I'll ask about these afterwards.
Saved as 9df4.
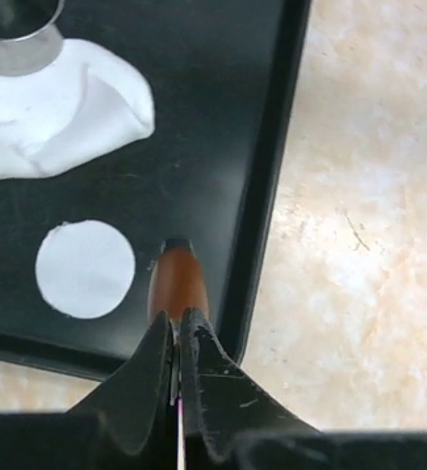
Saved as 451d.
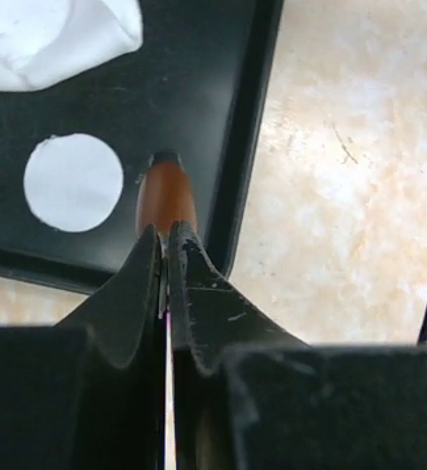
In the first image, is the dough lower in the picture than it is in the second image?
yes
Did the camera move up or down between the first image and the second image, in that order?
down
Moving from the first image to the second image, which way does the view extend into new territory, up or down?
down
